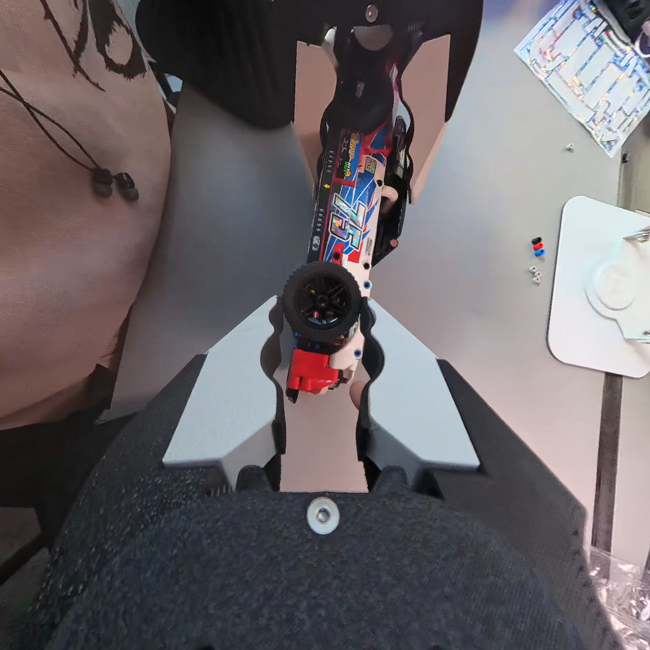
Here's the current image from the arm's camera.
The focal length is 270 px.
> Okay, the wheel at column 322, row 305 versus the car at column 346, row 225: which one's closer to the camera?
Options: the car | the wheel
the wheel
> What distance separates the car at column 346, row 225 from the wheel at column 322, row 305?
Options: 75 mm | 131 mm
75 mm
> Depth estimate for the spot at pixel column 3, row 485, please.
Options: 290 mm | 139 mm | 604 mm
290 mm
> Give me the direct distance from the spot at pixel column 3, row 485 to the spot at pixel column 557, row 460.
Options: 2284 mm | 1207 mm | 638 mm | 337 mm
638 mm
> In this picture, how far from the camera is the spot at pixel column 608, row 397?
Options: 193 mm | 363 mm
363 mm
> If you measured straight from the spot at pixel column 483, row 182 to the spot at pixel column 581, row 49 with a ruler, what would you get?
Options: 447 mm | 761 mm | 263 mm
263 mm
